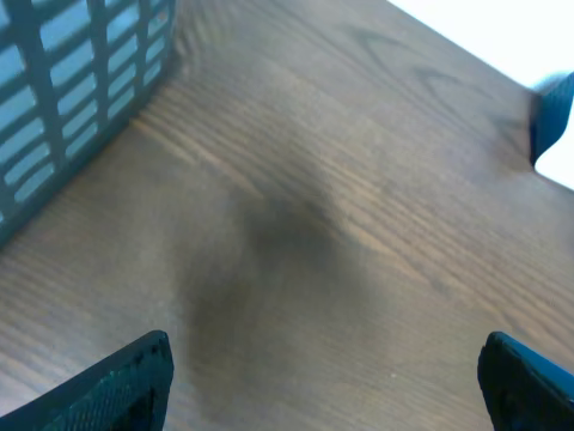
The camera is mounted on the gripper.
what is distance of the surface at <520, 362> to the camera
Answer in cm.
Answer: Roughly 7.1 centimeters.
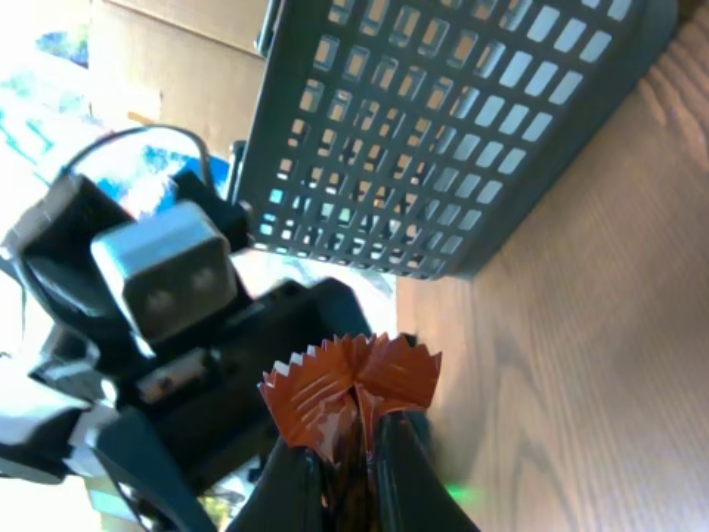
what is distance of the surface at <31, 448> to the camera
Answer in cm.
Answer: Roughly 44.2 centimeters.
